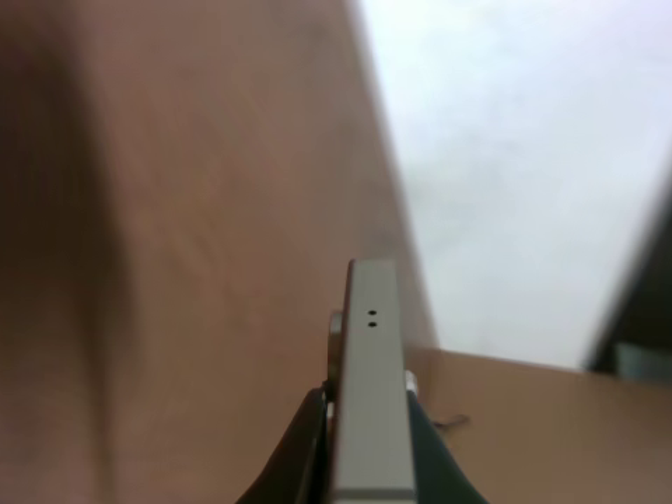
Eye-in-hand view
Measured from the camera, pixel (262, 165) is 35.2 centimetres away.
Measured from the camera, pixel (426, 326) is 101.9 centimetres away.
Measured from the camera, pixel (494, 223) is 71.4 centimetres away.
